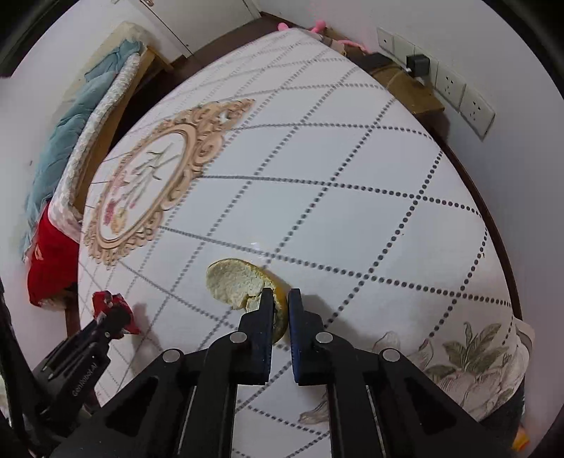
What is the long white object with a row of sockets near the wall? A power strip
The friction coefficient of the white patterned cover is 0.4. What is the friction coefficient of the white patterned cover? The friction coefficient of the white patterned cover is 0.4.
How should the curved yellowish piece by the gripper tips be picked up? Grip it gently by an edge so that it doesn't get crushed or torn.
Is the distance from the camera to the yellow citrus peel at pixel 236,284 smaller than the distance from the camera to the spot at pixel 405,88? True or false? true
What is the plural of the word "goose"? Geese
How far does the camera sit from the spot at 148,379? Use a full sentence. Along the camera's viewing axis, the spot at 148,379 is 0.048 meters out.
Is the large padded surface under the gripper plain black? No, it is white with dotted lines and floral designs.
